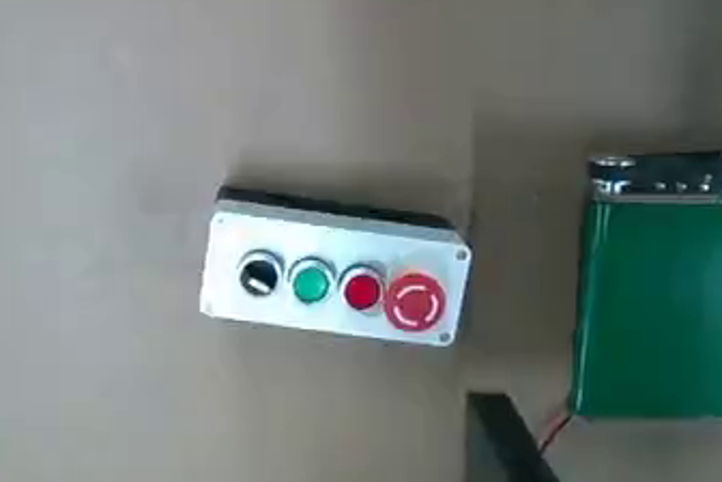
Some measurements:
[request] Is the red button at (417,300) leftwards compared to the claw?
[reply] nope
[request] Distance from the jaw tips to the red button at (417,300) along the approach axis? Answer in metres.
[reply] 0.36 metres
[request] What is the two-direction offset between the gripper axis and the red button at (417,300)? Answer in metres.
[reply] right 0.09 metres, down 0.10 metres
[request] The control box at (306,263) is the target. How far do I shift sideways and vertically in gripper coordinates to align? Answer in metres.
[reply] right 0.02 metres, down 0.08 metres
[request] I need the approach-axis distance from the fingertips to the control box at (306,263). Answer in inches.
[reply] 15 inches
